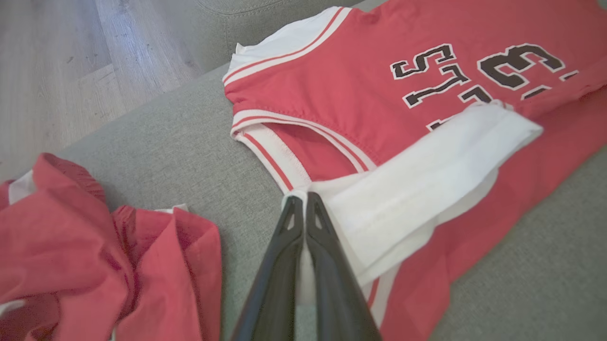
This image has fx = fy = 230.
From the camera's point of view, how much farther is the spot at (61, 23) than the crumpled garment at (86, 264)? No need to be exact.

approximately 32 in

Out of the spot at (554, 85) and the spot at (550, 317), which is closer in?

the spot at (550, 317)

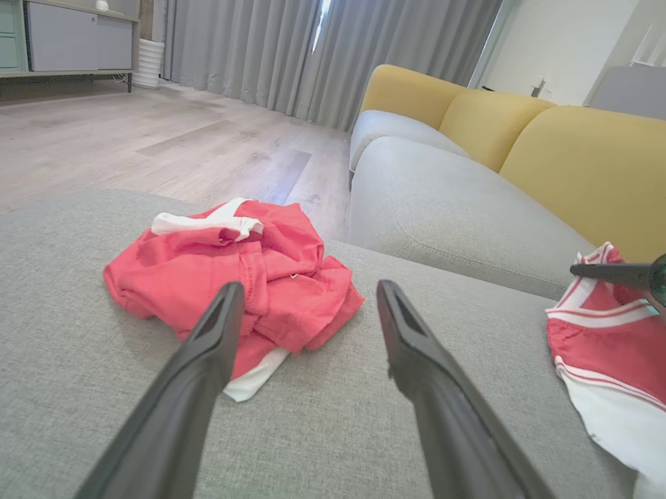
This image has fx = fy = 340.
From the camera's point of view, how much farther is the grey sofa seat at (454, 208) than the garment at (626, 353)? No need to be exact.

approximately 17 in

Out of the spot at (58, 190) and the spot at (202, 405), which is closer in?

the spot at (202, 405)

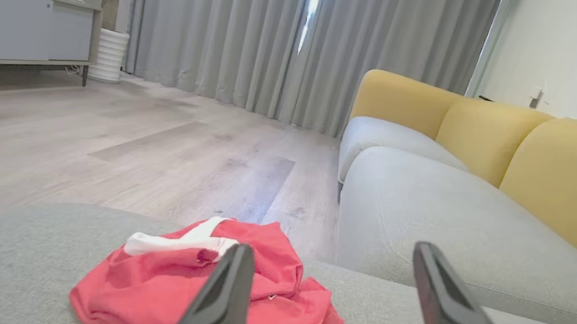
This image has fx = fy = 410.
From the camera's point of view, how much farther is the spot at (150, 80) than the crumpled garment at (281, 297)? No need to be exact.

approximately 141 in

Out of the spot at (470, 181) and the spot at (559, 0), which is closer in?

the spot at (470, 181)

